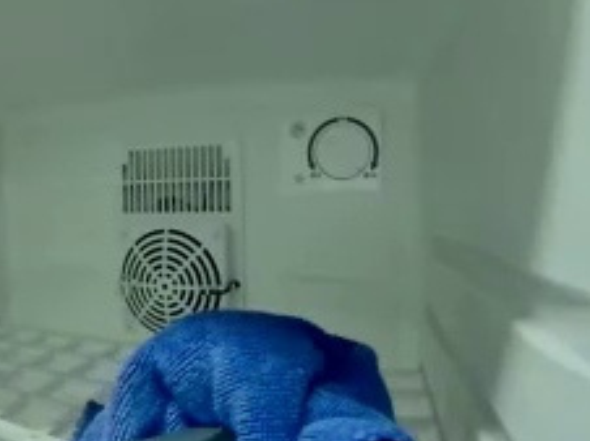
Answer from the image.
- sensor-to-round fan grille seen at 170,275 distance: 0.273 m
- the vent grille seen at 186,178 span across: 0.048 m
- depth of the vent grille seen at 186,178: 0.278 m
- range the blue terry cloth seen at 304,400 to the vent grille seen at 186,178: 0.211 m
